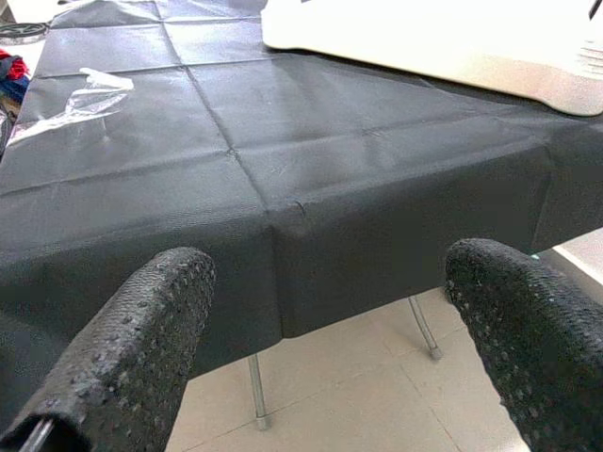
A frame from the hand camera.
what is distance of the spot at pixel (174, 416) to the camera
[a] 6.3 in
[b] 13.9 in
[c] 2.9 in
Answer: [c]
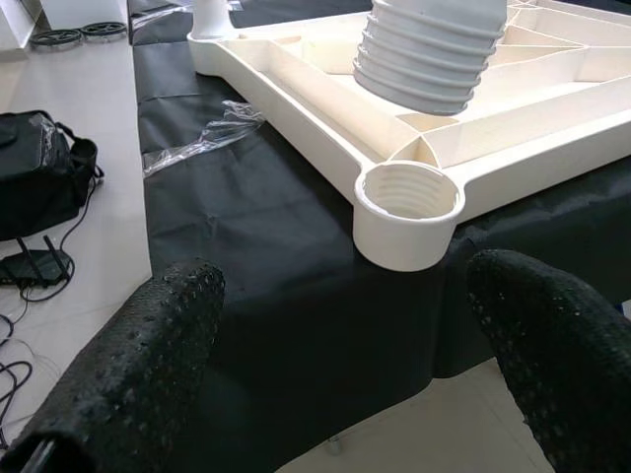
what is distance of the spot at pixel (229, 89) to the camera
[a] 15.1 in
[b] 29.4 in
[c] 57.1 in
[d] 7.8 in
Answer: [a]
